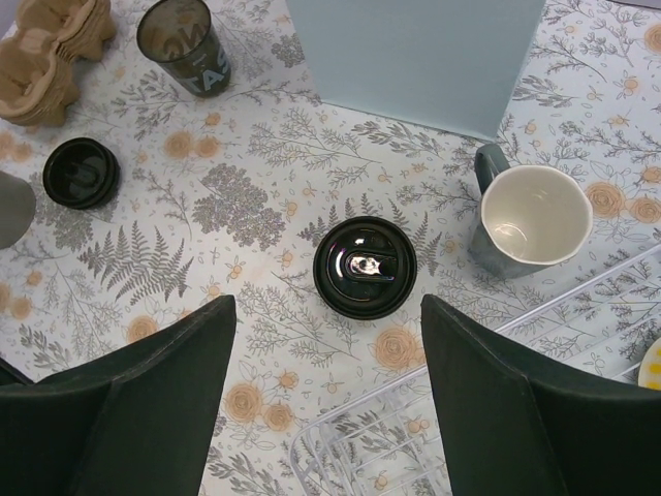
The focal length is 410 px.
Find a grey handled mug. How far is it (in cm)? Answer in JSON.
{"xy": [527, 222], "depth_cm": 36.3}
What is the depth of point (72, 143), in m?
0.50
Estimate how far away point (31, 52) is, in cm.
51.3
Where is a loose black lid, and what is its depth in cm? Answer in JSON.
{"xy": [81, 173], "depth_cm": 50.3}
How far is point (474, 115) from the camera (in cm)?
42.3
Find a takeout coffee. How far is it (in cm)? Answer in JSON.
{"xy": [365, 267], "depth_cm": 33.6}
